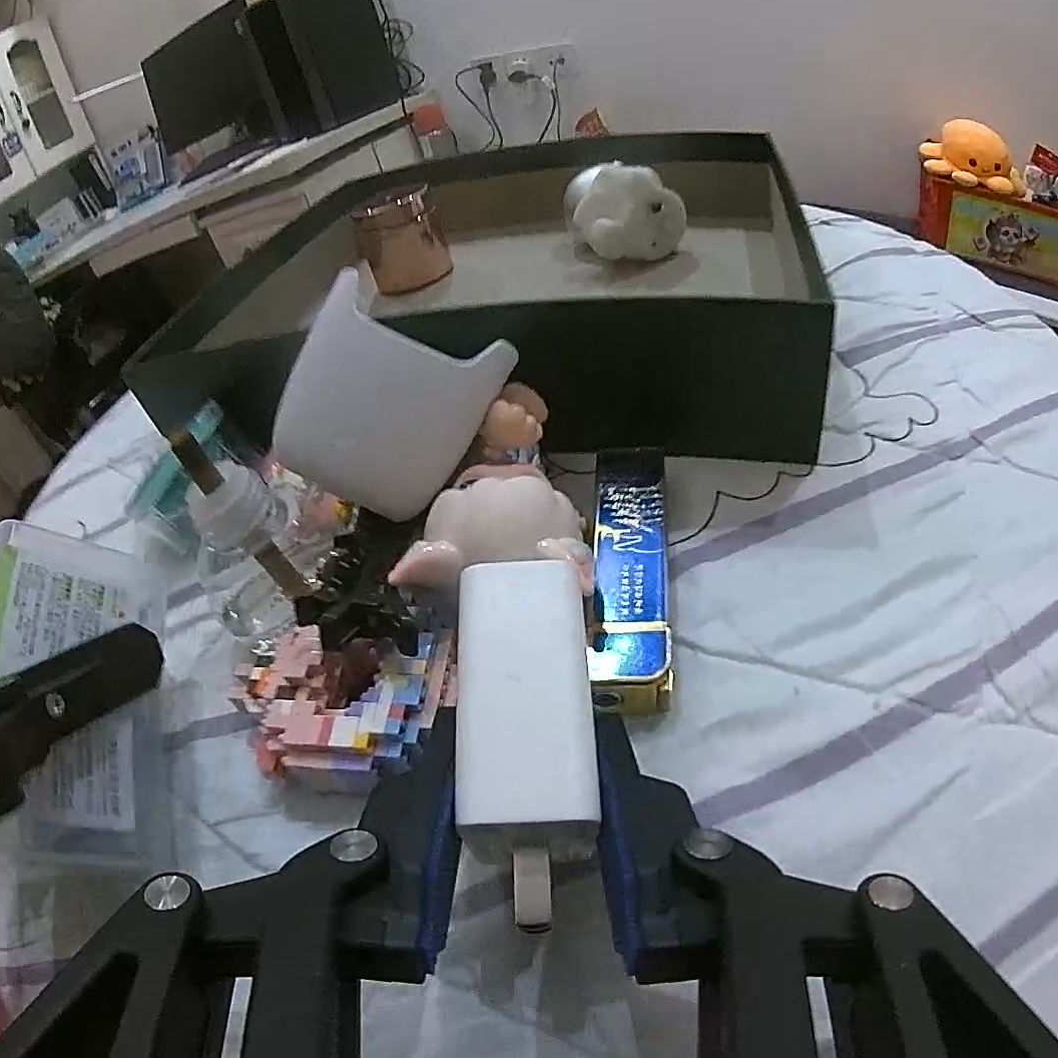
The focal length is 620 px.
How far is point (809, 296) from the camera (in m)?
0.17
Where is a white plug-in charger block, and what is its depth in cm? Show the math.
Location: (527, 741)
Edge pixels: (456, 748), (594, 744)
Apparent size = sqrt((594 - 456)^2 + (748 - 744)^2) = 138 px
Real size ≈ 2.3 cm
Distance = focal length * real size / apparent size = 620 * 2.3 / 138 = 10.3 cm
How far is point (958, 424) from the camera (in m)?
0.17
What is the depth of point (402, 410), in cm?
14.8
